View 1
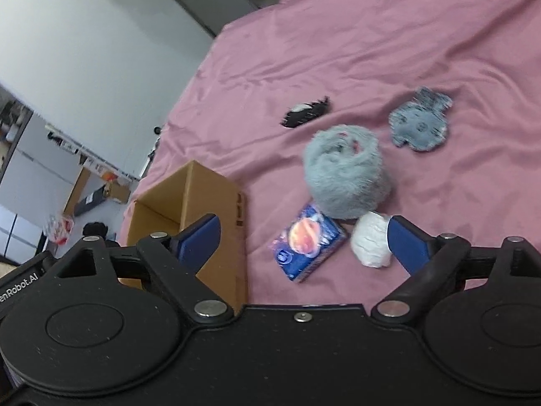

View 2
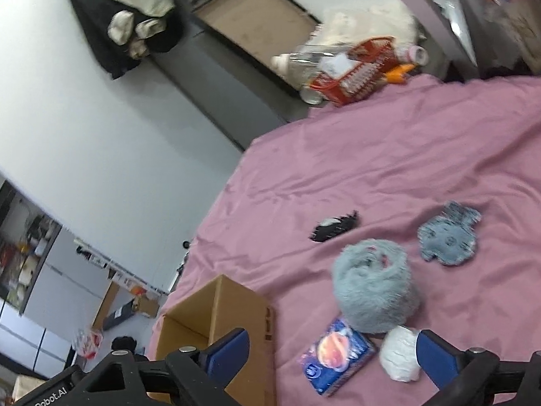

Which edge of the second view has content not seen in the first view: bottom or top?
Top
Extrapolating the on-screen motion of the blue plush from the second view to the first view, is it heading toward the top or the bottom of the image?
The top
